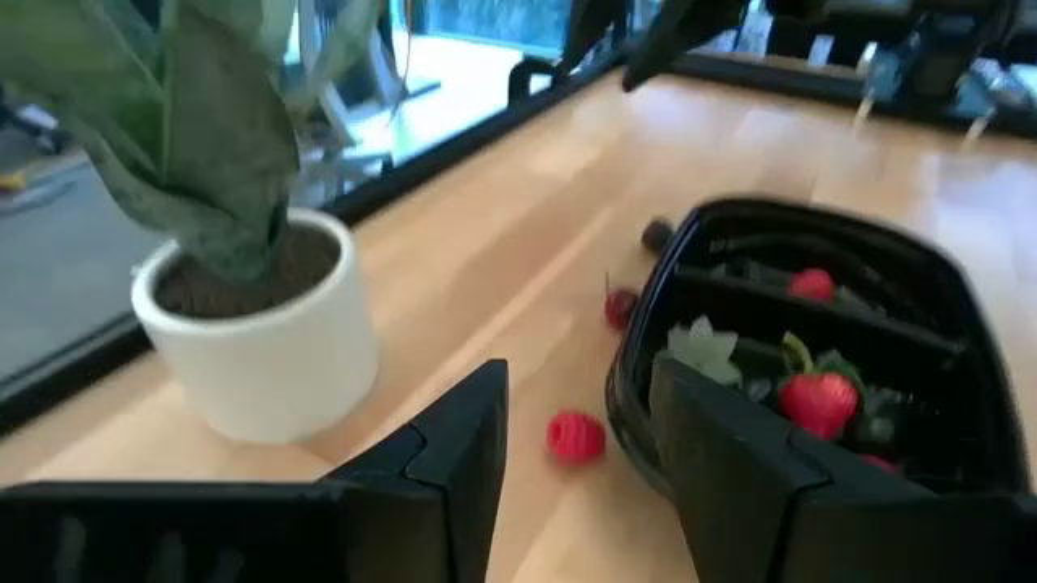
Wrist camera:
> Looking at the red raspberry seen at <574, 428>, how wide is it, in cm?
It measures about 2.6cm.
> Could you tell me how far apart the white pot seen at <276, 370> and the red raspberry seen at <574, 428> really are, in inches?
Somewhere around 5.1in.
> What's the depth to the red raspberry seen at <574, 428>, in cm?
23.7cm or so.
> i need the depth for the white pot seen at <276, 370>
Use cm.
Close to 21.8cm.
